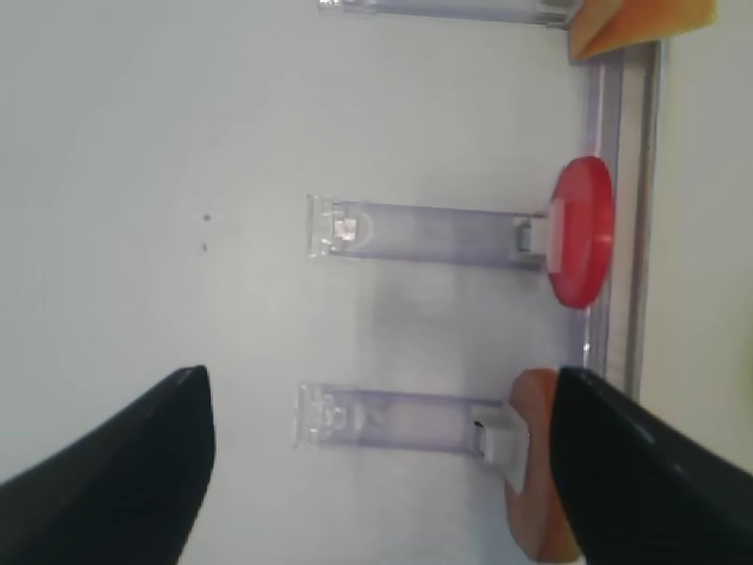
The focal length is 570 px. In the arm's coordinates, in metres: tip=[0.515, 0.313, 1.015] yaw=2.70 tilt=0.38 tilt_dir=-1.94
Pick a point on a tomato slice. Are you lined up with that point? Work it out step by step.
Tomato slice: at (585, 230)
Where the gripper would land: (388, 303)
Gap right in the picture ~ 0.100 m
Gap up in the picture ~ 0.042 m
Picture right, in the arm's axes = (cos(yaw), sin(yaw)) = (cos(2.70), sin(2.70)) = (-0.904, 0.427)
Picture up, in the arm's axes = (-sin(yaw), cos(yaw)) = (-0.427, -0.904)
Move = gap right * picture right + gap up * picture up = 0.100 * (-0.904, 0.427) + 0.042 * (-0.427, -0.904) = (-0.108, 0.005) m
New position = tip + move = (0.515, 0.313) + (-0.108, 0.005) = (0.407, 0.318) m
Distance to move = sqrt((-0.108)**2 + 0.005**2) = 0.108 m
Lined up (within 0.02 m)? 0.108 >= 0.02, so no
